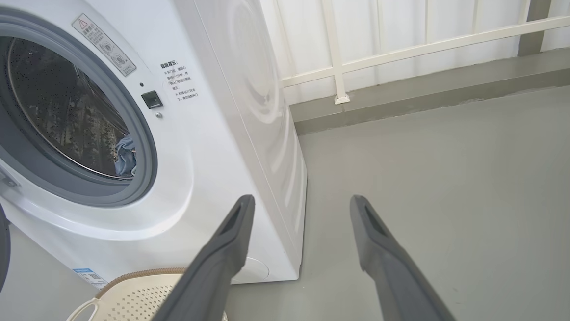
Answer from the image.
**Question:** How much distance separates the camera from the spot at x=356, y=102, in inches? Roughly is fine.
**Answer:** 43 in

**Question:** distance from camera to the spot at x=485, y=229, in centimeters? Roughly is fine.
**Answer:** 49 cm

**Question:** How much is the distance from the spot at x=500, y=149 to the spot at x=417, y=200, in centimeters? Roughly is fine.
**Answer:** 33 cm

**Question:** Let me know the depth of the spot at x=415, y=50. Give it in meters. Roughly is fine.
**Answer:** 0.97 m

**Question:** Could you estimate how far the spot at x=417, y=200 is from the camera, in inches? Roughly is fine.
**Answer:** 25 in

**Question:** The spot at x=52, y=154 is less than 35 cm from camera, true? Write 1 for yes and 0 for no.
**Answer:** 0

